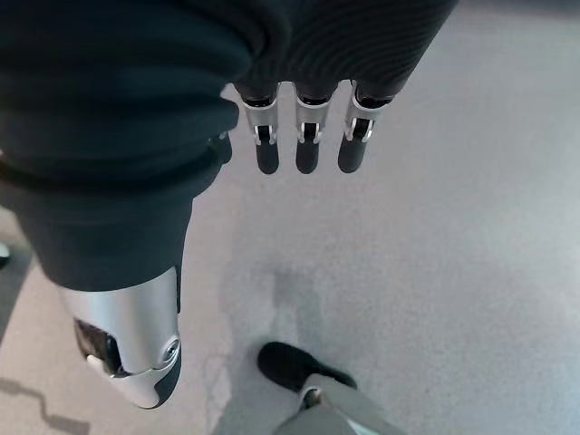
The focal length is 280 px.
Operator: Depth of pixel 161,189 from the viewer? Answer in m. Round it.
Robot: 0.07 m.
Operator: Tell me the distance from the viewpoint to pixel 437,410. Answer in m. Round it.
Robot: 0.55 m.
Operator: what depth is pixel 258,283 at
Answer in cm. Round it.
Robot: 62 cm.
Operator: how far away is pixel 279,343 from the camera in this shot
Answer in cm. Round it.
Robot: 58 cm.
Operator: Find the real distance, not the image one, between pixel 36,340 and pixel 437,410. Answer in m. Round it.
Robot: 0.80 m.
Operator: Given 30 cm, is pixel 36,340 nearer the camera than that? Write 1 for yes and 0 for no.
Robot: 0
